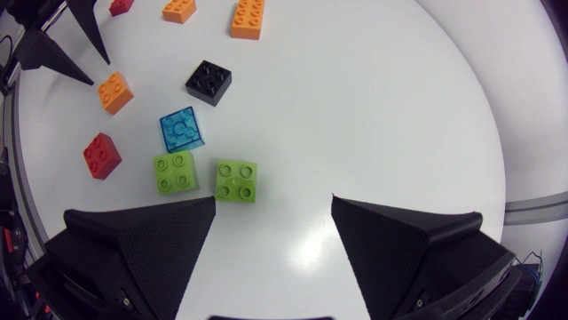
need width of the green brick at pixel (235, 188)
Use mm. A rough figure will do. around 30 millimeters
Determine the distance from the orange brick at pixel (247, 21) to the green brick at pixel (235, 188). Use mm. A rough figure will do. around 170 millimeters
